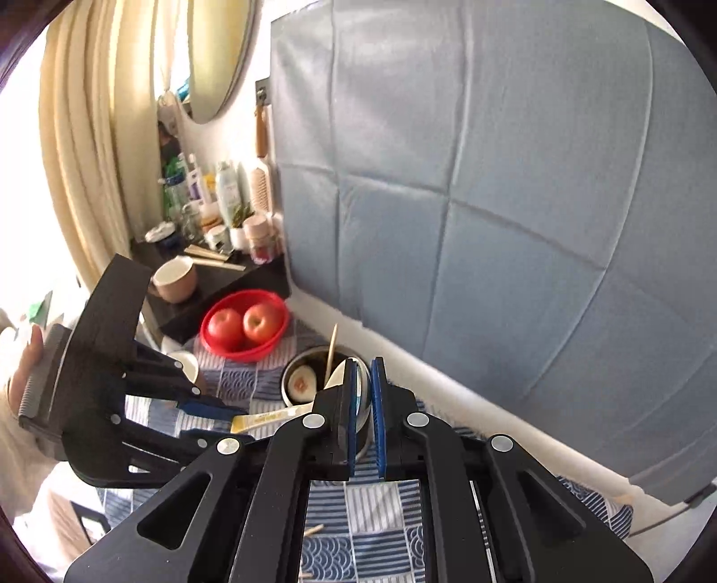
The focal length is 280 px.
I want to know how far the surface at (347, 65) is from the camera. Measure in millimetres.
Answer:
288 mm.
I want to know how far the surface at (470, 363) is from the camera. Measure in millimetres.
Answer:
414 mm.
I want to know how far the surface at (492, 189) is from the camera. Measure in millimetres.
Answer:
265 mm.
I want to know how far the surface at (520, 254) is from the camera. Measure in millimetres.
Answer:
276 mm.
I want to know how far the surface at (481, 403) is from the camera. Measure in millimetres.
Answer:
429 mm.
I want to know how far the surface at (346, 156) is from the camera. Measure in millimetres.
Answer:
380 mm.
